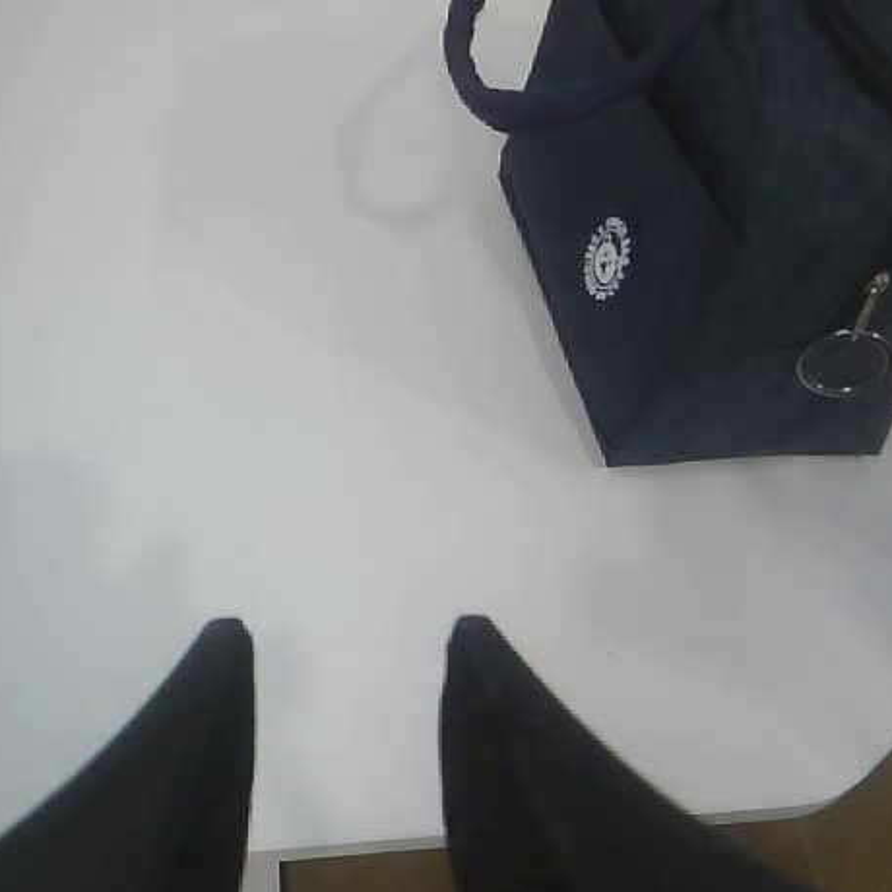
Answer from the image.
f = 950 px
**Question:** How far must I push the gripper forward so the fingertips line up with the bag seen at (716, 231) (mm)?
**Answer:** Around 226 mm

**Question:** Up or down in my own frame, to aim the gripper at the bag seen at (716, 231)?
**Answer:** Up

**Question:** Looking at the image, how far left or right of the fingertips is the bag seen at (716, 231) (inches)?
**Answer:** 5.0 in right

